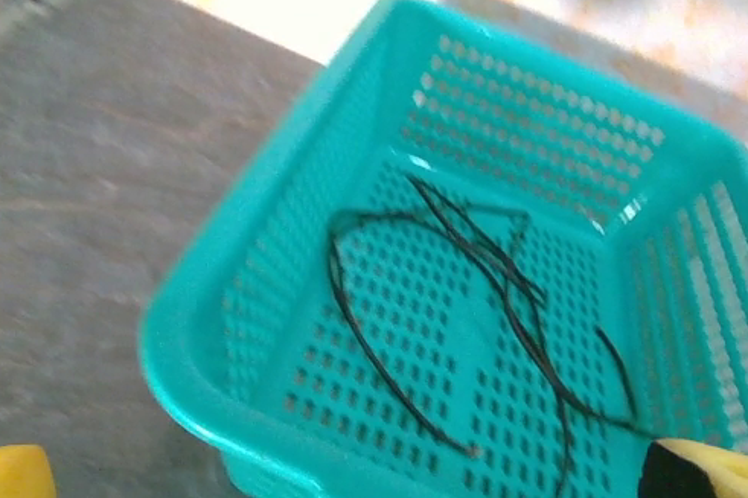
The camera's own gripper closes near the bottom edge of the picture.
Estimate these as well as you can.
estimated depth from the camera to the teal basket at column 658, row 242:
0.399 m
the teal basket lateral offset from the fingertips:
right 0.211 m
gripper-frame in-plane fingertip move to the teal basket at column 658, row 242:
right 0.211 m, down 0.096 m
